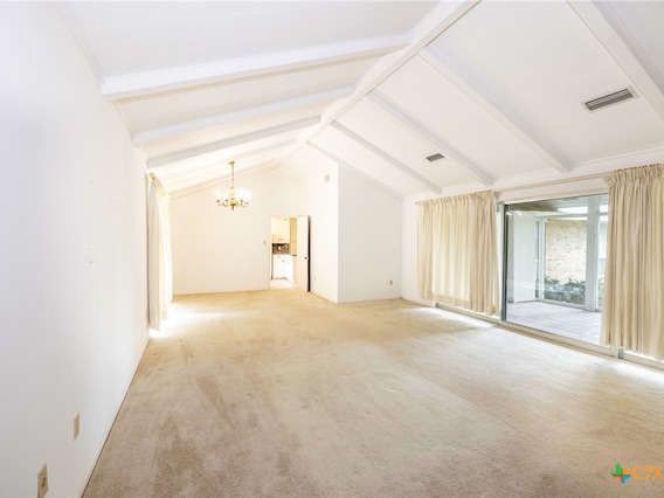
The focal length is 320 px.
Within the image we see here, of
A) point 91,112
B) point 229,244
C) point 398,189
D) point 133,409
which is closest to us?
point 91,112

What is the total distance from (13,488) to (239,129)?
12.1ft

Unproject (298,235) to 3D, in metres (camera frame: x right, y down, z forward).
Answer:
(-0.91, -0.37, 8.90)

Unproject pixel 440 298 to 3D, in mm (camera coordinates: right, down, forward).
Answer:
(2028, 931, 6034)

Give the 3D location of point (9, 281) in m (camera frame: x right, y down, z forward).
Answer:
(-1.12, 0.11, 1.15)

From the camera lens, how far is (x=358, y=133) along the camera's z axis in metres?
5.30

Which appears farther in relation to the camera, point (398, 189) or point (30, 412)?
point (398, 189)

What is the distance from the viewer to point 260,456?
2.02 m

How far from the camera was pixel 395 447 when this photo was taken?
210 cm

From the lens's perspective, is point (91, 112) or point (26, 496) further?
point (91, 112)

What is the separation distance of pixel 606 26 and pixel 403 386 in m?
3.12

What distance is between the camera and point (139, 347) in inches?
142

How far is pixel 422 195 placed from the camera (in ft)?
21.6

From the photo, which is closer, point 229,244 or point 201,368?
point 201,368

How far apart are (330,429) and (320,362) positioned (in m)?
1.23

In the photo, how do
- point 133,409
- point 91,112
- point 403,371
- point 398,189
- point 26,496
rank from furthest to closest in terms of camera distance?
point 398,189, point 403,371, point 133,409, point 91,112, point 26,496

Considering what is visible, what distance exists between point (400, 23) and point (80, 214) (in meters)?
2.66

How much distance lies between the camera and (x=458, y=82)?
3135mm

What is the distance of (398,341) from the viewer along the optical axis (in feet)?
14.0

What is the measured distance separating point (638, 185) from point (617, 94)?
3.69 ft

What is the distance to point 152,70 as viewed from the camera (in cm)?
208

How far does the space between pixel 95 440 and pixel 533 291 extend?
225 inches

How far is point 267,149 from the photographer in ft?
19.0
